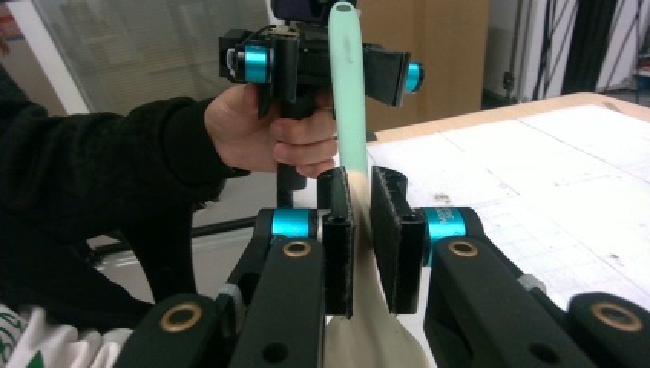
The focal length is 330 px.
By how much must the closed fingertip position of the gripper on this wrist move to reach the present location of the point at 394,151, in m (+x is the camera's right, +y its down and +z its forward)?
(0.097, -0.055, 0.391)

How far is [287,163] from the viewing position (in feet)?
0.893

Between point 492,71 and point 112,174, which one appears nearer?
point 112,174

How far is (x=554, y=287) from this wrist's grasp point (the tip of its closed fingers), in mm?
232

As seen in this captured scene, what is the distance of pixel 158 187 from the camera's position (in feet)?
1.147

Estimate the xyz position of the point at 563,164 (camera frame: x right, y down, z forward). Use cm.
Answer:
(29.1, -2.3, 40.3)

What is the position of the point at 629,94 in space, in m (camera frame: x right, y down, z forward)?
(1.964, -0.575, 2.136)

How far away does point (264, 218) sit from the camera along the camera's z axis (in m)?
0.087

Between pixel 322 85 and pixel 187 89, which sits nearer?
pixel 322 85

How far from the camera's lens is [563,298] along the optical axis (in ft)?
0.807

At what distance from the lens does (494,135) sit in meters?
0.502

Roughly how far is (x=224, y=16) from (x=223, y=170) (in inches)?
88.67

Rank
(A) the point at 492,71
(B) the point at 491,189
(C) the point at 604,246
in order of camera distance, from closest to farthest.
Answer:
1. (C) the point at 604,246
2. (B) the point at 491,189
3. (A) the point at 492,71

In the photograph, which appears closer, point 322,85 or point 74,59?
point 322,85

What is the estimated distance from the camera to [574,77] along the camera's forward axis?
123.9 centimetres

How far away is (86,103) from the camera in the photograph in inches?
93.10

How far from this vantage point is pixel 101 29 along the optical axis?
2.166 meters

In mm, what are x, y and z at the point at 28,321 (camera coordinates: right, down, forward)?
(-272, 127, 304)

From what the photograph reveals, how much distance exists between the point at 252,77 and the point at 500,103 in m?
2.339

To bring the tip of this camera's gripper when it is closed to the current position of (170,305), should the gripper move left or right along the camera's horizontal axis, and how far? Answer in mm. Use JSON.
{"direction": "left", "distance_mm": 34}

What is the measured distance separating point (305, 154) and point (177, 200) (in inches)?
7.34

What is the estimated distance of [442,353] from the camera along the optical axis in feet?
0.220

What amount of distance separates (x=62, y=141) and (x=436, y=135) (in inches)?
19.01

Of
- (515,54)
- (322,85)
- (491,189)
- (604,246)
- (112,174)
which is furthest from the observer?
(515,54)

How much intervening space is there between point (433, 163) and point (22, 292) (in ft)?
1.536

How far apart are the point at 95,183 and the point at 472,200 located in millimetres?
400

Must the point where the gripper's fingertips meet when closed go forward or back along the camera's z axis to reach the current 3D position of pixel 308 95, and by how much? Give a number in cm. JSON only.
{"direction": "forward", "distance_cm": 13.7}
